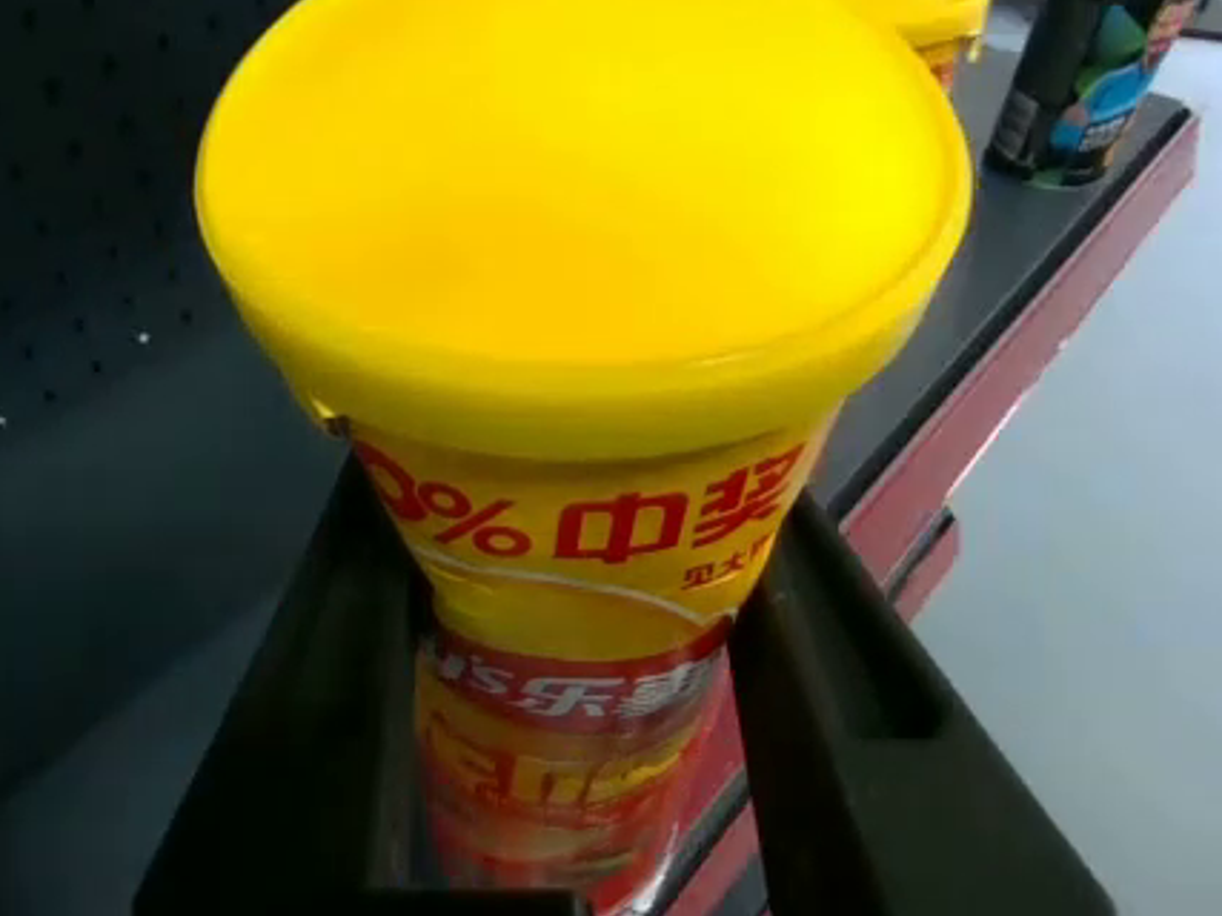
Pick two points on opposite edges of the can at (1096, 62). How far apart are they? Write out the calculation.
Real span ≈ 6.9 cm
Edge pixels: (1030, 34), (1148, 85)
Span in the image = √((1148 - 1030)² + (85 - 34)²) = 129 px
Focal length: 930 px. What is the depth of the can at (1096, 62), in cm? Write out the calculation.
Depth = focal length × real span / span in the image = 930 × 6.9 / 129 = 49.7 cm
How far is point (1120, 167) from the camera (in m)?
0.552
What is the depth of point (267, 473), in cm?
40.0
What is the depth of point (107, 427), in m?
0.424
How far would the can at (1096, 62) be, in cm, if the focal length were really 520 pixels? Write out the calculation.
Depth = focal length × real span / span in the image = 520 × 6.9 / 129 = 27.8 cm
